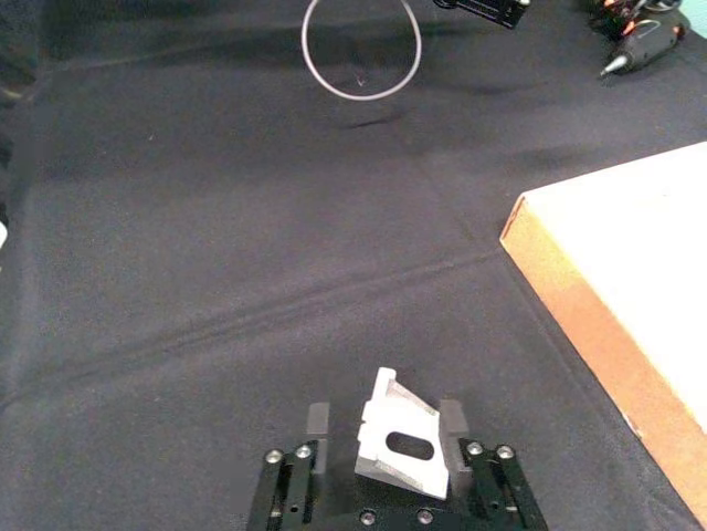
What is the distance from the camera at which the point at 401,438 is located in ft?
0.635

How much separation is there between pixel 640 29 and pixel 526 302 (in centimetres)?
30.5

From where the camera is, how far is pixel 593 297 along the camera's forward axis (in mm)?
203

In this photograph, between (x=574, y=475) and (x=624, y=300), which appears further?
(x=624, y=300)

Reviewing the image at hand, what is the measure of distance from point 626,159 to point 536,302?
6.29 inches

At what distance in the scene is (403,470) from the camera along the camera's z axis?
7.06 inches

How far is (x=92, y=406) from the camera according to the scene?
199 mm

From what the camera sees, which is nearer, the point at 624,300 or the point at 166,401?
the point at 166,401

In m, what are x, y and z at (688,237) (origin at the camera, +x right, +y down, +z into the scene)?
(0.215, -0.019, 0.275)

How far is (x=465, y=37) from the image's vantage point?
1.310 feet

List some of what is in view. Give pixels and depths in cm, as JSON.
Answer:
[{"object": "angle iron", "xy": [402, 436], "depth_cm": 19.4}]

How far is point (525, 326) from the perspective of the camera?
0.763 feet

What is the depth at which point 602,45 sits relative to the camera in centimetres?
40.4

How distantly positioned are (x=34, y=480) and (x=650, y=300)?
1.045 ft

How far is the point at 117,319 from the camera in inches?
8.83

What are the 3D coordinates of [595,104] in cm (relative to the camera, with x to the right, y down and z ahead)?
(19.9, -13.2, 35.3)

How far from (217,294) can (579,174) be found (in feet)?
0.843
